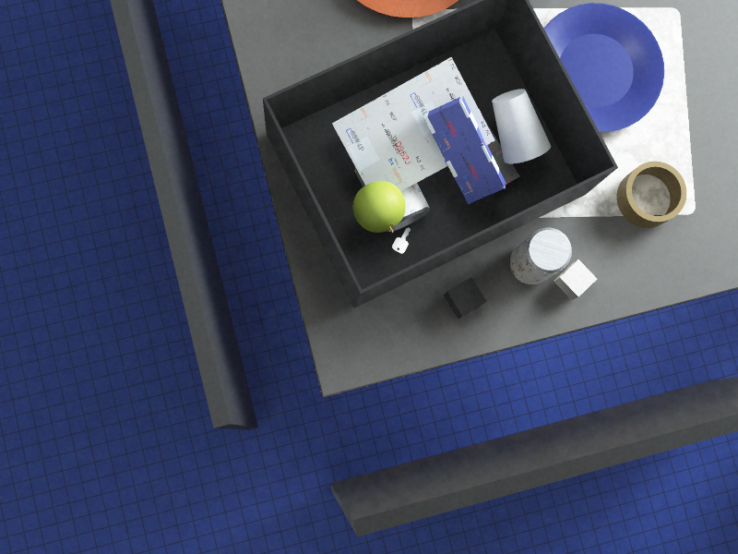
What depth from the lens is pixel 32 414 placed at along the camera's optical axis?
2.12m

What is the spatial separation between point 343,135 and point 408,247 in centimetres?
20.4

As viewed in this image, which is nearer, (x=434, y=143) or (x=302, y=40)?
(x=434, y=143)

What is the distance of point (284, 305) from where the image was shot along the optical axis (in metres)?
2.19

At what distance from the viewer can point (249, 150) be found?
7.314ft

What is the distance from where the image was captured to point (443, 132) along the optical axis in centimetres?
148.0

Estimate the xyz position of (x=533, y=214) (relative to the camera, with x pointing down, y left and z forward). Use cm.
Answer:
(-9.0, -23.8, 153.1)

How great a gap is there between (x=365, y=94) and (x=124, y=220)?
2.525 feet

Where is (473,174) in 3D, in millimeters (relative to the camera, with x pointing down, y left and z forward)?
(-146, -149, 1501)

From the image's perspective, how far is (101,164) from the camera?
2.20m

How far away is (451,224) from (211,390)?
517 mm

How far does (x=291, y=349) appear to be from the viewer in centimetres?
217.4

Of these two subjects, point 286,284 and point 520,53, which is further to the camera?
point 286,284

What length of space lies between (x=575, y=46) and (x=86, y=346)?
1.14m

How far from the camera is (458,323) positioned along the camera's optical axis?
1592 mm

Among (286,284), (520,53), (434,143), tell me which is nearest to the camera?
(434,143)

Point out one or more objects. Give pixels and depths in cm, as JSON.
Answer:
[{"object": "box", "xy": [465, 150], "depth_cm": 148.7}, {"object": "cube", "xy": [575, 280], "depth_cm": 157.3}]

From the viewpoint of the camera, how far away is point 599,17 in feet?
5.46
